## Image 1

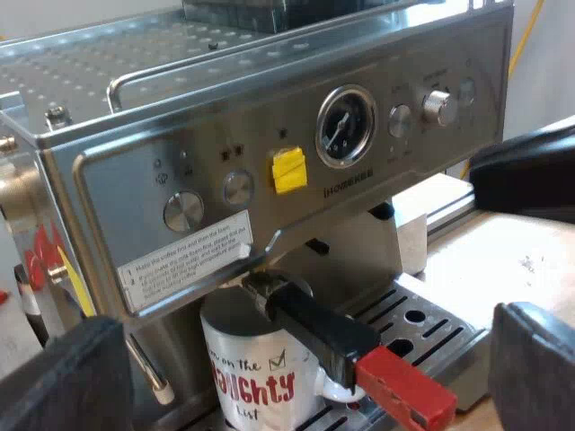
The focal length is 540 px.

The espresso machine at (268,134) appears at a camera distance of 27 centimeters.
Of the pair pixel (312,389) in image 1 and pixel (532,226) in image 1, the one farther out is pixel (532,226) in image 1.
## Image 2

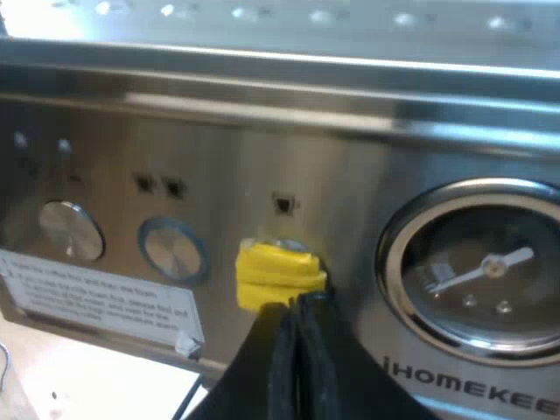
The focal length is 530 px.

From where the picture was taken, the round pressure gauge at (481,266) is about 12 centimeters away.
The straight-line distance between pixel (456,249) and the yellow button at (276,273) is 4 centimeters.
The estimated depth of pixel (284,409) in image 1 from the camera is 39 centimeters.
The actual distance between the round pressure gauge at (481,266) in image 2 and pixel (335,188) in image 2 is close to 4 centimeters.
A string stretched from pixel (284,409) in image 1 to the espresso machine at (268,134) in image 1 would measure 22 centimeters.
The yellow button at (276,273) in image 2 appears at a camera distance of 12 centimeters.
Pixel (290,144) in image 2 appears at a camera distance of 11 centimeters.
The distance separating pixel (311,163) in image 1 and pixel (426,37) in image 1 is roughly 10 centimeters.
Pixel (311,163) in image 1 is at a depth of 29 centimeters.
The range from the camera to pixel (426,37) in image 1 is 32 centimeters.
